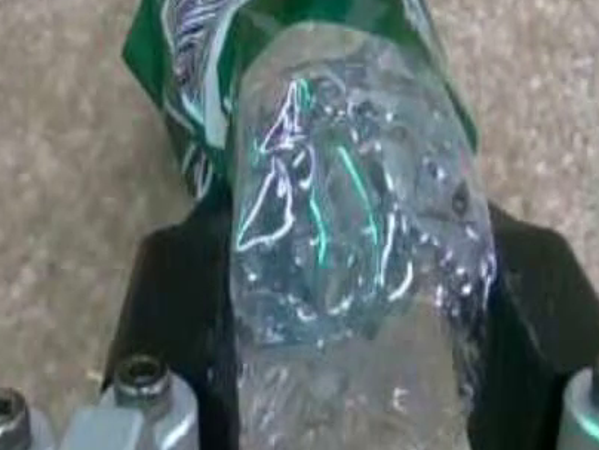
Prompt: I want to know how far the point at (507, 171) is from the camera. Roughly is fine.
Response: around 17 centimetres

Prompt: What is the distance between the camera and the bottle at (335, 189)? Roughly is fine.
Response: around 10 centimetres

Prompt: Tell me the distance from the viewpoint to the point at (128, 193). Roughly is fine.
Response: around 16 centimetres

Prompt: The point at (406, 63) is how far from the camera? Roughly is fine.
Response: around 12 centimetres

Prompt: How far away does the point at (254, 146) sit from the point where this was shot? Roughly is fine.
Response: around 11 centimetres

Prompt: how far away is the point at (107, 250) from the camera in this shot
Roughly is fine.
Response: around 15 centimetres

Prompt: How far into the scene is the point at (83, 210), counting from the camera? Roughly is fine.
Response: around 16 centimetres

